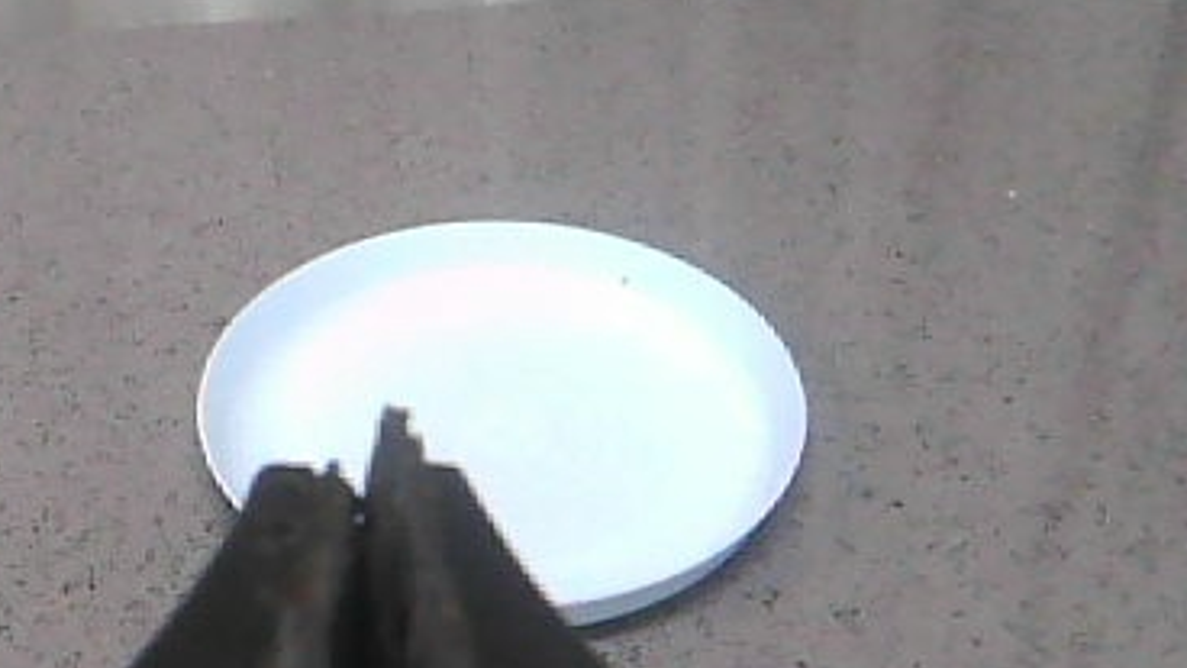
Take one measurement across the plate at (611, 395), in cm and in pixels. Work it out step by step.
Actual size ~ 18.3 cm
Opposite edges: (250, 307), (779, 493)
Size in the image = sqrt((779 - 250)**2 + (493 - 307)**2) = 561 px
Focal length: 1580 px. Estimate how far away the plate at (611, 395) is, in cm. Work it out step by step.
Depth = focal length * actual size / size in the image = 1580 * 18.3 / 561 = 51.5 cm
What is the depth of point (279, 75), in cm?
71.5
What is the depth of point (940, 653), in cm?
41.4
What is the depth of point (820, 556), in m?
0.447
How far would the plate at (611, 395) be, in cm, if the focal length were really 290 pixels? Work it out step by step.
Depth = focal length * actual size / size in the image = 290 * 18.3 / 561 = 9.5 cm
